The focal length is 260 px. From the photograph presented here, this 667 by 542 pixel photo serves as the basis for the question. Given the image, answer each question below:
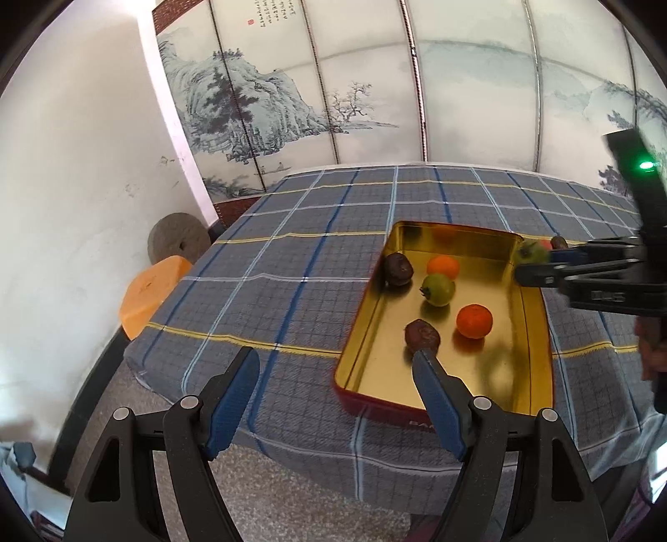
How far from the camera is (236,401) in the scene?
8.2 centimetres

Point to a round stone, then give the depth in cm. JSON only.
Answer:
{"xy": [178, 244], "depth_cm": 139.9}

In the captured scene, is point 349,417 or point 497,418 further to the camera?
point 349,417

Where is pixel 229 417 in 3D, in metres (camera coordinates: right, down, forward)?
(-0.036, 0.047, 0.075)

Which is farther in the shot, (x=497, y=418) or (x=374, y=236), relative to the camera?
(x=374, y=236)

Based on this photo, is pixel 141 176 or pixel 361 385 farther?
pixel 141 176

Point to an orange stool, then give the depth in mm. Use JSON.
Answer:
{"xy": [151, 292], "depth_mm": 702}

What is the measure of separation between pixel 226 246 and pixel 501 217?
517 millimetres

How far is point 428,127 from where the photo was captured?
2.664ft

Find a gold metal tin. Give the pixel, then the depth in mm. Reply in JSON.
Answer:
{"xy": [366, 316], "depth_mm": 247}

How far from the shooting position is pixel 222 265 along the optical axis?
416 millimetres

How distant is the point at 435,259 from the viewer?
0.28 meters

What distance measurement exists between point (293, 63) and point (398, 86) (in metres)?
0.55

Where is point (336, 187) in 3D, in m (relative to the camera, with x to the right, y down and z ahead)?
(0.004, -0.223, 0.575)

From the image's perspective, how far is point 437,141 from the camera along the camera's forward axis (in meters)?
0.84

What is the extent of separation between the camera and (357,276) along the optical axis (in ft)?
1.09

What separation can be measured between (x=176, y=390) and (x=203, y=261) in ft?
0.87

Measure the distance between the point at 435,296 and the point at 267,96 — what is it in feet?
4.37

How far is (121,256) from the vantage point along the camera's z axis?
3.598 feet

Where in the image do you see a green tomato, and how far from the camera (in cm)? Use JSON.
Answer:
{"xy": [437, 290], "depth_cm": 25.2}

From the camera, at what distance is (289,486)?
596 millimetres
